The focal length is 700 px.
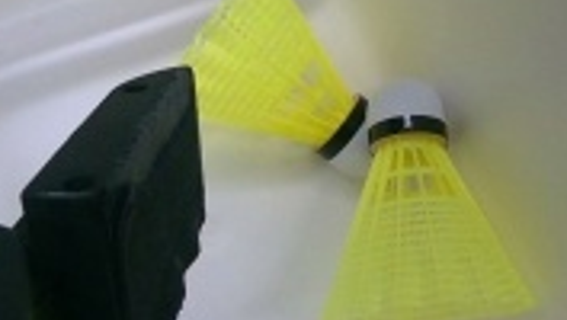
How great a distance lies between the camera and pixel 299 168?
0.264m

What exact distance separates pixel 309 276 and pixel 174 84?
0.158 meters

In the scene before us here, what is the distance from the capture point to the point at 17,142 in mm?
268

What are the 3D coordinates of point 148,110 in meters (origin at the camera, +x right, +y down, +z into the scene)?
(-0.018, -0.007, 0.094)

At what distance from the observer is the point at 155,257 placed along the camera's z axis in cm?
8.8

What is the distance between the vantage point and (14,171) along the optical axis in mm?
264

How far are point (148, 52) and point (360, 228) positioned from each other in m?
0.121

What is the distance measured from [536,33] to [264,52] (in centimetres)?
9.5

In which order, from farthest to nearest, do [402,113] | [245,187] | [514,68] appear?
[245,187], [402,113], [514,68]

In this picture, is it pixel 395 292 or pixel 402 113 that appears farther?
pixel 402 113

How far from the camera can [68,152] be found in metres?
0.085

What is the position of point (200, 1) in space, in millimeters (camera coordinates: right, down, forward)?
(-34, -66, 290)

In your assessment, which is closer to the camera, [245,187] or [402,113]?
[402,113]

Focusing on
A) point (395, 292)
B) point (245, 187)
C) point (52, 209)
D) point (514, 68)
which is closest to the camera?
point (52, 209)

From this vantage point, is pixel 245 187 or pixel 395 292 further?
pixel 245 187

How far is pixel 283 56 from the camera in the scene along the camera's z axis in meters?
0.234

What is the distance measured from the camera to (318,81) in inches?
9.46

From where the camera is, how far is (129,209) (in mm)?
78

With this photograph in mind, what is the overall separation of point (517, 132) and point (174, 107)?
12.4cm

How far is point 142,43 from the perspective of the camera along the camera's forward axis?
0.284 meters

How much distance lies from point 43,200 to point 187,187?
0.028 m

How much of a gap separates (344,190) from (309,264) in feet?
0.102

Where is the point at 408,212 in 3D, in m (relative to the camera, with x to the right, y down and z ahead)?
(0.039, 0.016, 0.210)
